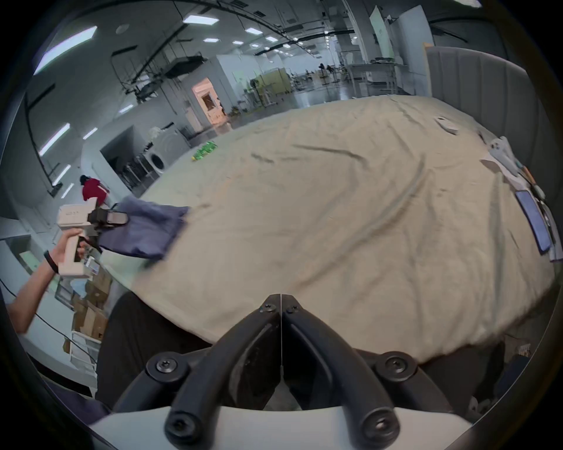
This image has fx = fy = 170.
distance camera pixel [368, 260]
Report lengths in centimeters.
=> 18.6 cm
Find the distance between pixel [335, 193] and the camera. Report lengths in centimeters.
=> 28.1 cm
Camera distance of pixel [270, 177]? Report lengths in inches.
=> 15.2 in
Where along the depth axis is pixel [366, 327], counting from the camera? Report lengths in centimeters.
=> 13.8 cm
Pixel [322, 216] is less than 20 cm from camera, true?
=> nope
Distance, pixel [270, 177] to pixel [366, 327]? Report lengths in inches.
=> 13.9 in
